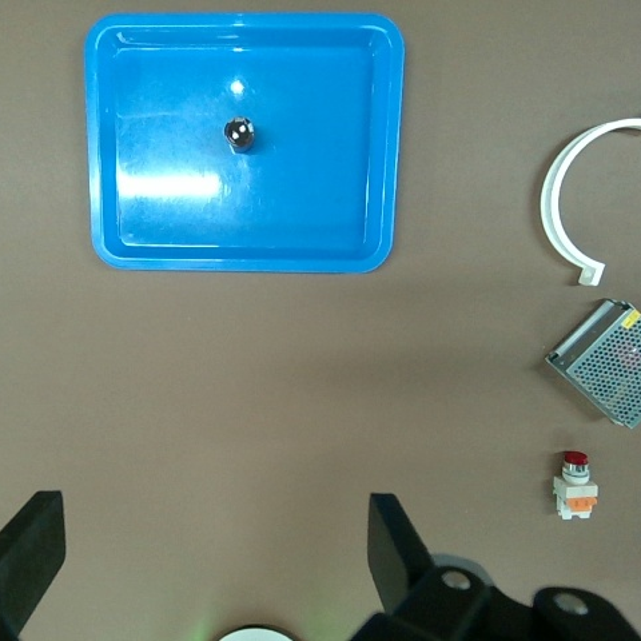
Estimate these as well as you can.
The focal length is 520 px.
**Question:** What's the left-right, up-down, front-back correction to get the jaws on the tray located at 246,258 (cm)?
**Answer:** 0.7 centimetres to the right, then 10.1 centimetres up, then 42.8 centimetres forward.

